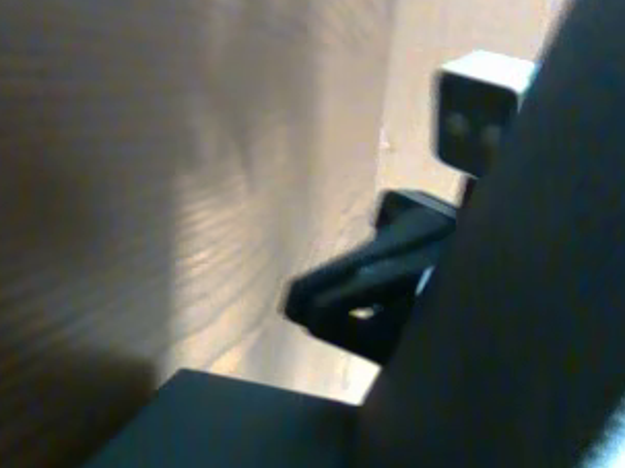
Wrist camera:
Input: For this image, determine the depth of pixel (x=347, y=398). In inches, please.
Output: Approx. 37.5 inches
Input: Roughly how far is pixel (x=271, y=361) from pixel (x=161, y=427) in the actual scene? In inches, please.
Output: Approx. 9.6 inches
Input: Which one is closer to the lens, pixel (x=256, y=320) or pixel (x=316, y=58), in this image?
Output: Pixel (x=256, y=320)
Input: How much distance separates the camera from pixel (x=161, y=427)? In inches, please.
Output: Approx. 9.8 inches
Input: What depth would a depth sensor at the camera report for pixel (x=351, y=46)? In inches, please.
Output: Approx. 25.3 inches
